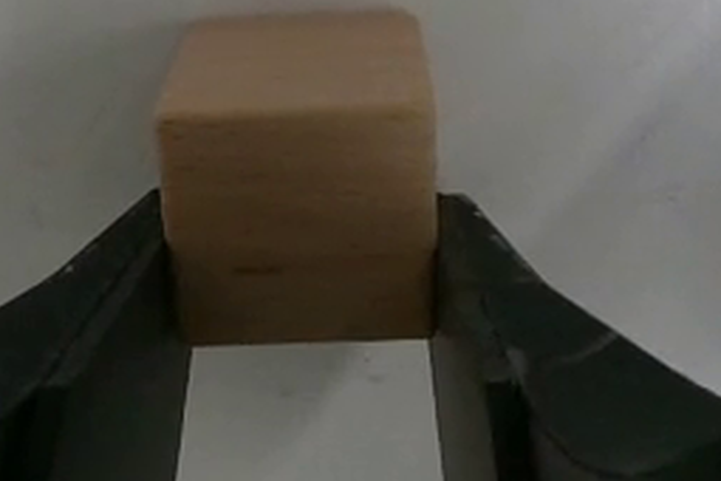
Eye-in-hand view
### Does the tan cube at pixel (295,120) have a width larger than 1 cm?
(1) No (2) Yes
(2)

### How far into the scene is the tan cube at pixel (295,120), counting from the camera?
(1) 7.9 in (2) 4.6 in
(2)

